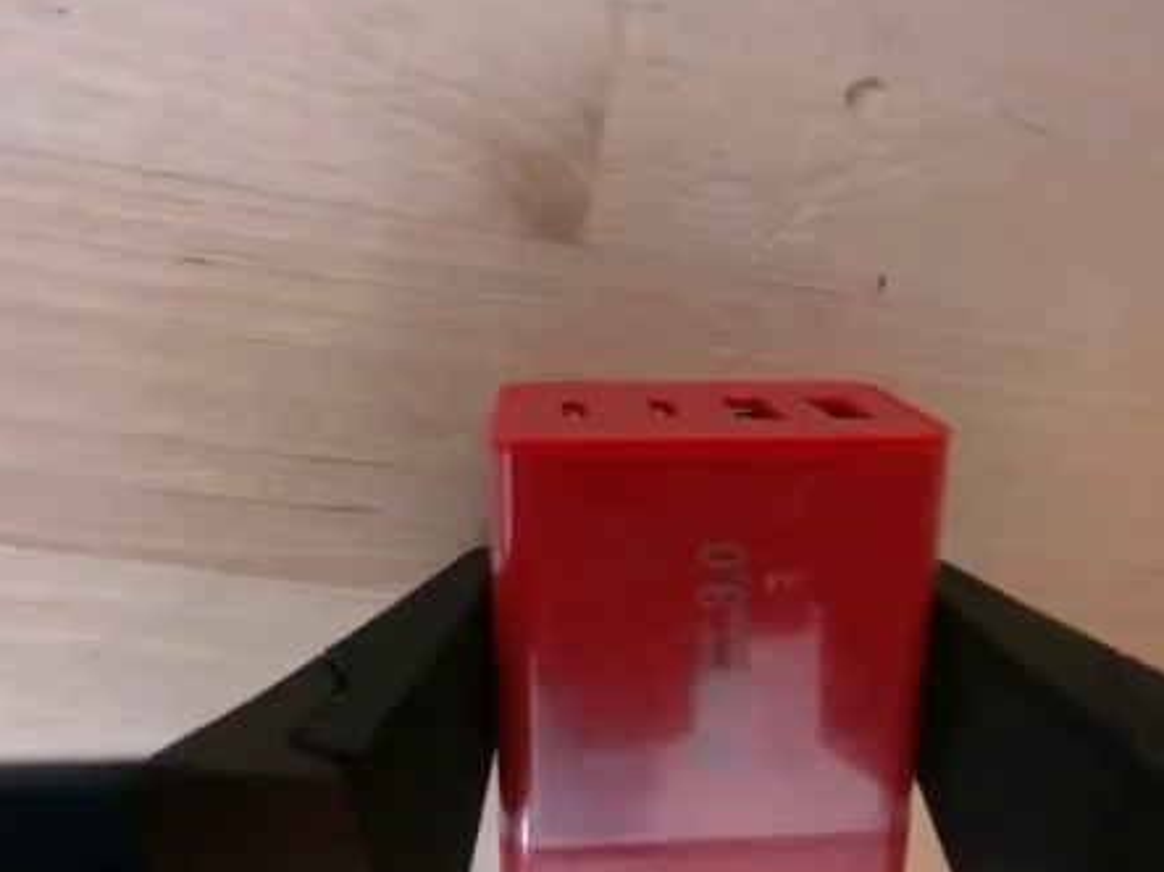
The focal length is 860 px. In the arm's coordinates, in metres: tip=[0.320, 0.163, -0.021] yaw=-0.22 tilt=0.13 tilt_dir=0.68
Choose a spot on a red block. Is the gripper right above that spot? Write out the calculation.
Red block: at (721, 639)
Going straight down, the gripper lands at: (703, 582)
Error right in the image ≈ -0.003 m
Error up in the image ≈ 0.007 m (measured parallel to the ground, though from here the point appears below the landing spot)
Image right, in the arm's axes = (cos(yaw), sin(yaw)) = (cos(-0.22), sin(-0.22)) = (0.976, -0.218)
Image up, in the arm's axes = (-sin(yaw), cos(yaw)) = (0.218, 0.976)
Move = error right * image right + error up * image up = -0.003 * (0.976, -0.218) + 0.007 * (0.218, 0.976) = (-0.001, 0.007) m
New position = tip + move = (0.320, 0.163) + (-0.001, 0.007) = (0.319, 0.170) m
Length of the move = sqrt((-0.001)^2 + 0.007^2) = 0.007 m
Lined up (within 0.02 m)? 0.007 < 0.02, so yes
